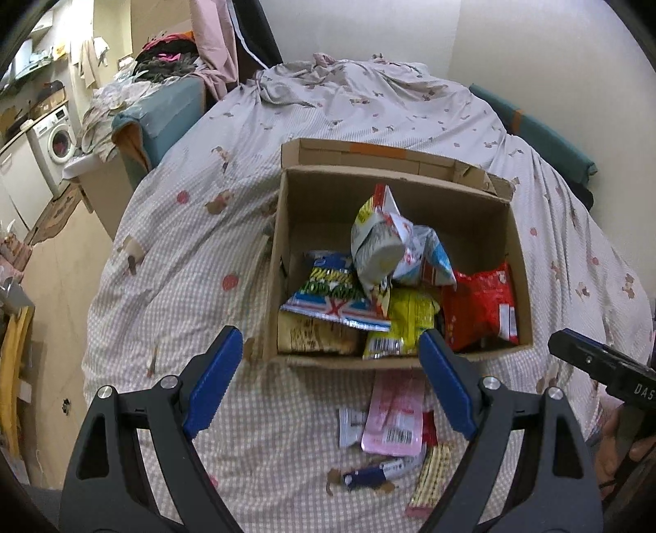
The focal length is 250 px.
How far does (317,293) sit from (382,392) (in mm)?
127

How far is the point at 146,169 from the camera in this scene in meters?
0.34

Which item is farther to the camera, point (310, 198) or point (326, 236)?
point (326, 236)

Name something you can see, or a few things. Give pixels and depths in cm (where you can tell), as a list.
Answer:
- checked sheet (197,254): 32.6 cm
- dark blue bar (376,471): 18.0 cm
- beige wafer packet (428,479)
- open cardboard box (282,254)
- red bag (479,308): 23.4 cm
- pink packet (396,414): 21.8 cm

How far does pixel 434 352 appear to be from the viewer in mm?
94

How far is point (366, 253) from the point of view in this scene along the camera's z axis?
21.3cm

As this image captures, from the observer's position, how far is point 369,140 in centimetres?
59.5

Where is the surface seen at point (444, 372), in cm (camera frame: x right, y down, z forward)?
(4.3, 4.1, 8.2)

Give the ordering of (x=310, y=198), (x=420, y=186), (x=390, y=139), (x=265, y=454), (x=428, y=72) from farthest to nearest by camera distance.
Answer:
1. (x=428, y=72)
2. (x=390, y=139)
3. (x=310, y=198)
4. (x=420, y=186)
5. (x=265, y=454)

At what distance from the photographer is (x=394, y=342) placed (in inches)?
9.76

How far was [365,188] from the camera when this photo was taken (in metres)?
0.26

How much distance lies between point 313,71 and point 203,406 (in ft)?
4.25

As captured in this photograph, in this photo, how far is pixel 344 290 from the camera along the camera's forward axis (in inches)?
9.64

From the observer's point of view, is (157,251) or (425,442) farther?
(157,251)

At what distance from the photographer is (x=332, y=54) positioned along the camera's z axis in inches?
41.77

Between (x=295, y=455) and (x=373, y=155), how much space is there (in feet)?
1.44

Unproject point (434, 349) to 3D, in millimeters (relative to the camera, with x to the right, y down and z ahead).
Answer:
(43, 36, 94)

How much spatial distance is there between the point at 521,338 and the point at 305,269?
11.05 inches
